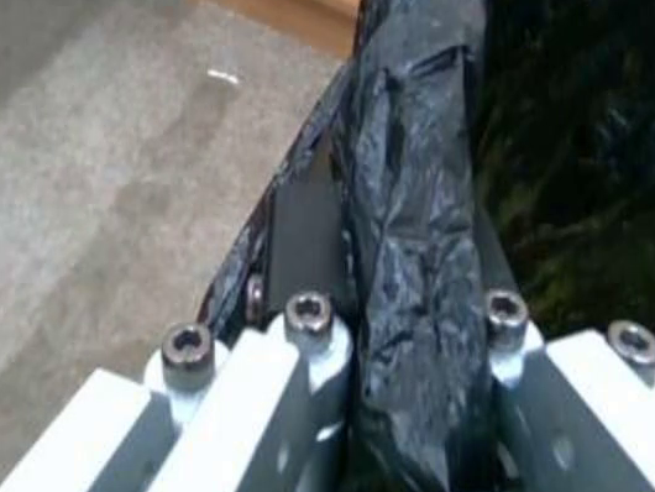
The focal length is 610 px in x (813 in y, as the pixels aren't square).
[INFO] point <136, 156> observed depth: 62.0 centimeters.
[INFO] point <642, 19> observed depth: 18.6 centimeters.
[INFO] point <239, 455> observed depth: 7.3 centimeters.
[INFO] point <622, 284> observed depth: 22.7 centimeters.
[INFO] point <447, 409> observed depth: 8.7 centimeters.
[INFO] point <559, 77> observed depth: 19.3 centimeters.
